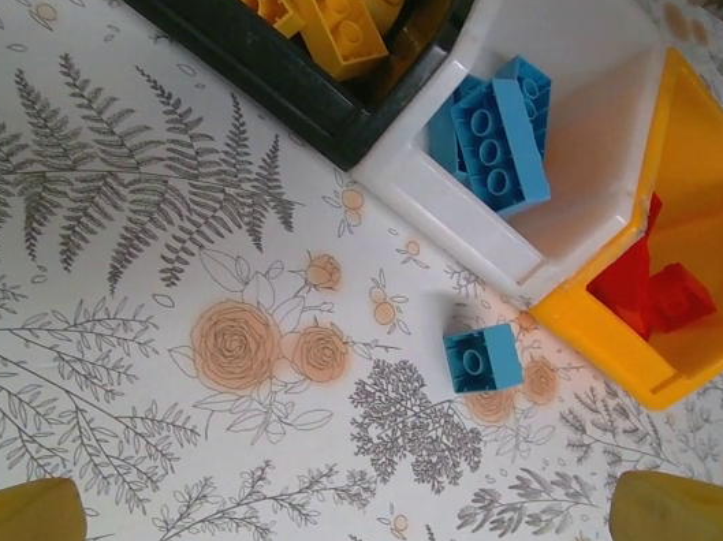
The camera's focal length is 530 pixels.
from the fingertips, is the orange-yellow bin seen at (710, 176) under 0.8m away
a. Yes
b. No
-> a.
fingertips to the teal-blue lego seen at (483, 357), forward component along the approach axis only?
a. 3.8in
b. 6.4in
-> b.
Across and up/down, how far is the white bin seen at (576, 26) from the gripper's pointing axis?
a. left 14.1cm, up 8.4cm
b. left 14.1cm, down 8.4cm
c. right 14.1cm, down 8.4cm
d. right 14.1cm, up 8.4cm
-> d.
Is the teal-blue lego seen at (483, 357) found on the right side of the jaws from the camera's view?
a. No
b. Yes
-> b.
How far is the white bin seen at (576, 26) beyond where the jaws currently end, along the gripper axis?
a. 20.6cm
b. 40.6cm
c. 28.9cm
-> c.
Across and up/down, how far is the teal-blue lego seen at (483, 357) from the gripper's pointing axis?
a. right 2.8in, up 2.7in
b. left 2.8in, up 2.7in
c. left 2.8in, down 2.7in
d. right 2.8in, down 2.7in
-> d.
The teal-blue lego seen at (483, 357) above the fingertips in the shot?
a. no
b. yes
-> b.
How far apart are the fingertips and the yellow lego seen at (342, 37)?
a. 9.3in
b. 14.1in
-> a.
